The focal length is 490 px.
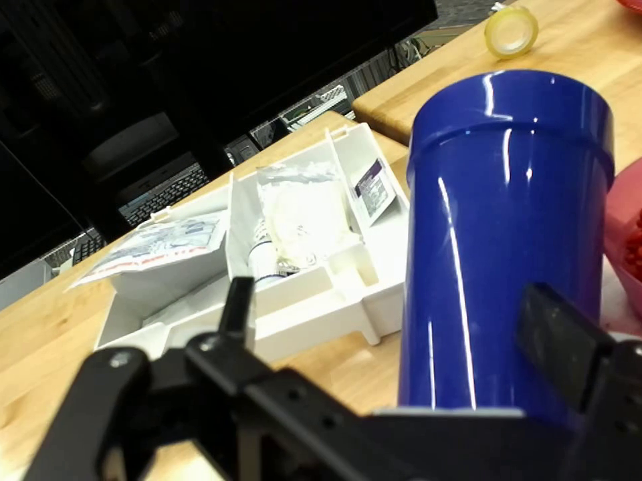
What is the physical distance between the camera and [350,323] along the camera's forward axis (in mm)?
262

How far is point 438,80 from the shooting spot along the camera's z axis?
0.524 metres

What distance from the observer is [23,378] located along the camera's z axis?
419 mm

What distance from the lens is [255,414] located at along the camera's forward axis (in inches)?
3.47

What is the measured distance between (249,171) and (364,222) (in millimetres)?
264

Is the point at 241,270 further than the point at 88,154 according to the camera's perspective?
No

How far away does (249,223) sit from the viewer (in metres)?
0.381

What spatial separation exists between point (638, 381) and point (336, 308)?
0.168 meters

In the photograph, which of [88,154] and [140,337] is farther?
[88,154]

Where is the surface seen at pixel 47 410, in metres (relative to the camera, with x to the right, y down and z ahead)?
(-0.212, 0.132, 0.370)

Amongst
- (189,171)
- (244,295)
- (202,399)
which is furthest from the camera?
(189,171)

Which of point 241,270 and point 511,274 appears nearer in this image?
point 511,274

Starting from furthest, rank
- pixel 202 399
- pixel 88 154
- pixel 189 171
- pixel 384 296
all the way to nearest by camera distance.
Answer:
pixel 189 171, pixel 88 154, pixel 384 296, pixel 202 399

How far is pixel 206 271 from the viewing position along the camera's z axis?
356 millimetres

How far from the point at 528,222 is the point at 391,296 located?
0.327 ft

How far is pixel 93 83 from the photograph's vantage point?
913 mm

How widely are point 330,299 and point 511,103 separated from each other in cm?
14.7

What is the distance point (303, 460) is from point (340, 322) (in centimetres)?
18.4

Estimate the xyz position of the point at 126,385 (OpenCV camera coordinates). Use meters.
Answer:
(-0.038, 0.029, 0.095)

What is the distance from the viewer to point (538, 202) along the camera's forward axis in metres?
0.169

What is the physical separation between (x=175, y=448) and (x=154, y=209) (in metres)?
0.900

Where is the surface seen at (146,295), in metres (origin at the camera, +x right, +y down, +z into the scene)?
(-0.135, 0.043, 0.373)

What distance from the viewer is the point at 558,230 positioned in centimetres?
16.5
